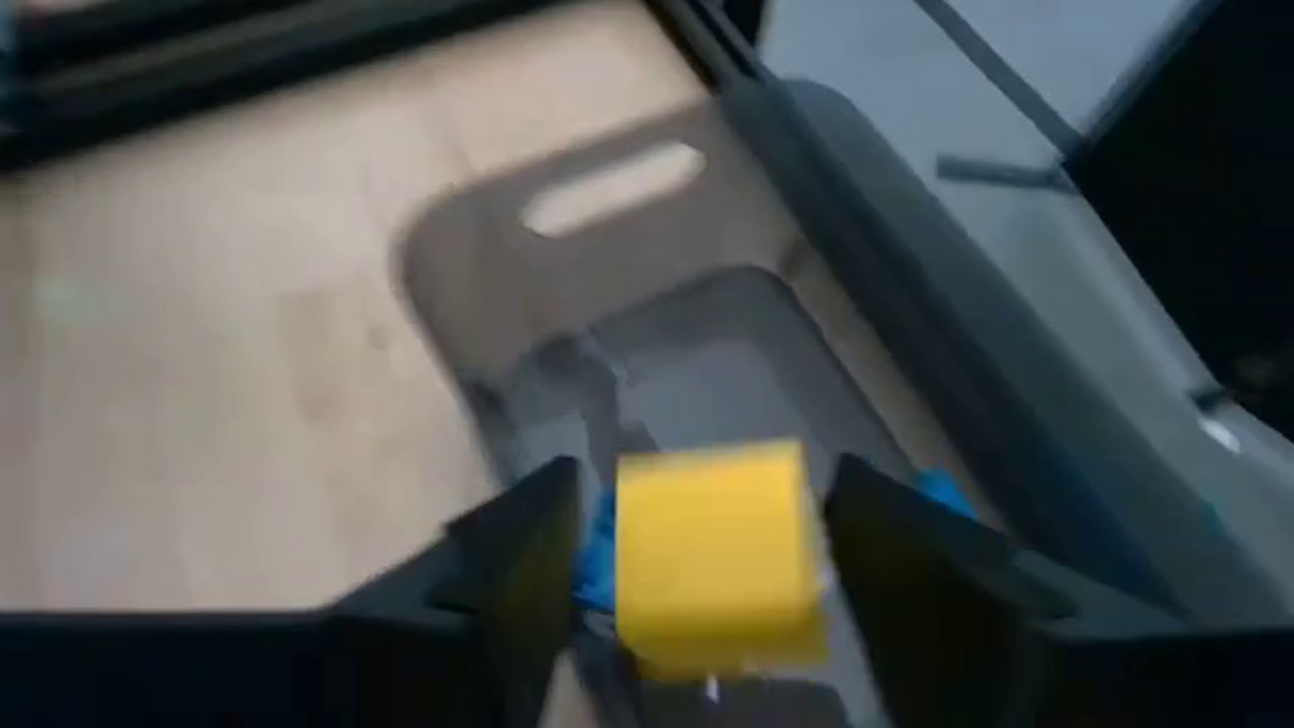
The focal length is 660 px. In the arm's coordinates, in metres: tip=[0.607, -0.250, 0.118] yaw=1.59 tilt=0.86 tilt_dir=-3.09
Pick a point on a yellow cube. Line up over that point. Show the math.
Yellow cube: pixel (720, 557)
Going straight down, the gripper lands at: (712, 478)
Error right in the picture ~ 0.000 m
Error up in the picture ~ -0.014 m
Picture right, in the arm's axes = (cos(yaw), sin(yaw)) = (cos(1.59), sin(1.59)) = (-0.019, 1.000)
Picture up, in the arm's axes = (-sin(yaw), cos(yaw)) = (-1.000, -0.019)
Move = error right * picture right + error up * picture up = 0.000 * (-0.019, 1.000) + (-0.014) * (-1.000, -0.019) = (0.014, 0.000) m
Target = tip + move = (0.607, -0.250) + (0.014, 0.000) = (0.621, -0.250) m
Length of the move = sqrt(0.014**2 + 0.000**2) = 0.014 m
Already lined up (within 0.02 m)? 0.014 < 0.02, so yes
